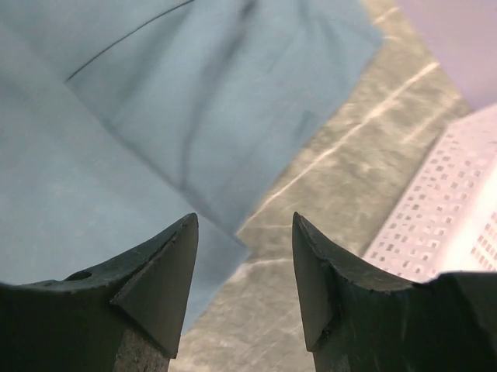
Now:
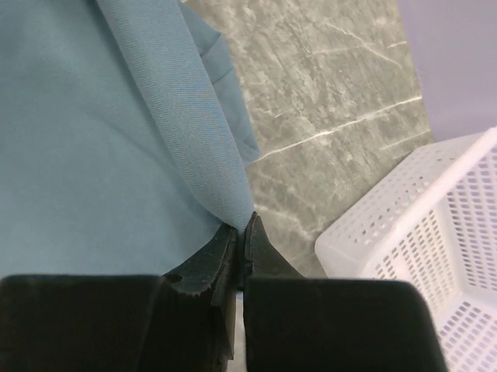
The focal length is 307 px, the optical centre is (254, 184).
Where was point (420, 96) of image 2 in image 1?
[435, 62]
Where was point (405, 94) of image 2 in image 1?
[414, 67]
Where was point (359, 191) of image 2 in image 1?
[390, 199]
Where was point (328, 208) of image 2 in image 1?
[358, 231]
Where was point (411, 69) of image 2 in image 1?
[412, 36]
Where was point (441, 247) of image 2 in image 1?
out of view
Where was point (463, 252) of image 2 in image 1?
out of view
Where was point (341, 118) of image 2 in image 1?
[342, 129]
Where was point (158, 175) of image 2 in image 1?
hidden
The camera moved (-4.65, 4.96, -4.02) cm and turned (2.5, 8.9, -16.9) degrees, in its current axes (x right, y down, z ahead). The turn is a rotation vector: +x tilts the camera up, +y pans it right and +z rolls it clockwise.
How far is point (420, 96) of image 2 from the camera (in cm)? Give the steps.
Match in image 1: (435, 62)
Lens distortion: small
With the camera's turn undone = (435, 62) rotated by (-2.5, -8.9, 16.9) degrees = (397, 132)
Parallax in y = 132 − 96 = 36 px
Pixels from centre = 132 − 184 = -52 px
Depth = (focal length × move down − pixels from centre × move ahead) / parallax = (307 × 4.96 − (-52) × (-4.02)) / 36 = (1522.72 − 209.04) / 36 = 1313.68 / 36 = 36.5 cm
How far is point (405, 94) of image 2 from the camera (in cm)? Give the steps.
Match in image 1: (414, 67)
Lens distortion: small
With the camera's turn undone = (414, 67) rotated by (-2.5, -8.9, 16.9) degrees = (379, 130)
Parallax in y = 130 − 94 = 36 px
Pixels from centre = 130 − 184 = -54 px
Depth = (focal length × move down − pixels from centre × move ahead) / parallax = (307 × 4.96 − (-54) × (-4.02)) / 36 = (1522.72 − 217.08) / 36 = 1305.64 / 36 = 36.3 cm
